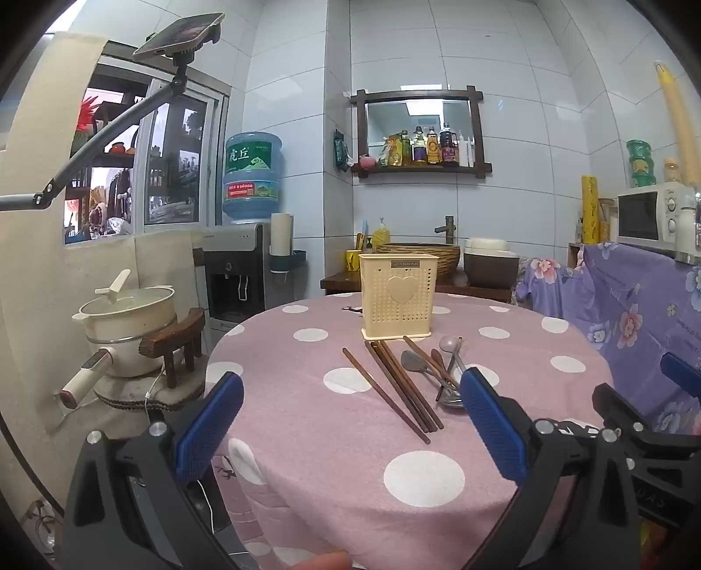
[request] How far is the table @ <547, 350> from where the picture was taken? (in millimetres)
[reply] about 399 mm
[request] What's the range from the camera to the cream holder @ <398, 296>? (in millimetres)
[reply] about 485 mm
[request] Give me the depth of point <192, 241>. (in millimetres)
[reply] about 1029 mm
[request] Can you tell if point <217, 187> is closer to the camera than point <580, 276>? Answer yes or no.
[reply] no
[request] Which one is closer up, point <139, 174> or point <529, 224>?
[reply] point <139, 174>
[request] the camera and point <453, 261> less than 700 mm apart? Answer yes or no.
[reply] no
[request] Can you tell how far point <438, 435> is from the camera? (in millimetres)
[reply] about 242 mm
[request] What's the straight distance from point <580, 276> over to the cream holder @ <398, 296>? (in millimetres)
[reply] about 936 mm
